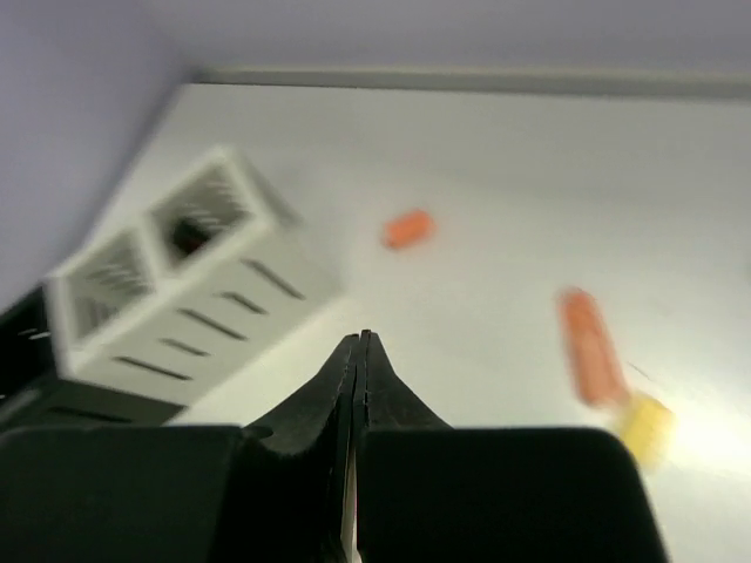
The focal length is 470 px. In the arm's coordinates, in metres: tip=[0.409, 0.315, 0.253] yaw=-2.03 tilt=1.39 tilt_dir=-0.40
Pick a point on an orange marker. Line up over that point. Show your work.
Orange marker: at (415, 225)
Spot straight below the gripper: (481, 452)
Gap right in the picture ≈ -0.030 m
Gap up in the picture ≈ 0.188 m
Picture right, in the arm's axes = (cos(yaw), sin(yaw)) = (cos(-2.03), sin(-2.03)) = (-0.443, -0.896)
Picture up, in the arm's axes = (-sin(yaw), cos(yaw)) = (0.896, -0.443)
Move = gap right × picture right + gap up × picture up = -0.030 × (-0.443, -0.896) + 0.188 × (0.896, -0.443) = (0.182, -0.056) m
Goal = tip + move = (0.409, 0.315) + (0.182, -0.056) = (0.591, 0.259) m
Distance to move = √(0.182² + (-0.056)²) = 0.190 m
Lined up before the move (within 0.02 m)? 0.190 ≥ 0.02, so no
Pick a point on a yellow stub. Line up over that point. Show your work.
Yellow stub: at (648, 422)
Spot straight below the gripper: (481, 452)
Gap right in the picture ≈ 0.109 m
Gap up in the picture ≈ 0.008 m
Picture right, in the arm's axes = (cos(yaw), sin(yaw)) = (cos(-2.03), sin(-2.03)) = (-0.443, -0.896)
Picture up, in the arm's axes = (-sin(yaw), cos(yaw)) = (0.896, -0.443)
Move = gap right × picture right + gap up × picture up = 0.109 × (-0.443, -0.896) + 0.008 × (0.896, -0.443) = (-0.041, -0.101) m
Goal = tip + move = (0.409, 0.315) + (-0.041, -0.101) = (0.368, 0.214) m
Distance to move = √((-0.041)² + (-0.101)²) = 0.109 m
Lined up before the move (within 0.02 m)? 0.109 ≥ 0.02, so no
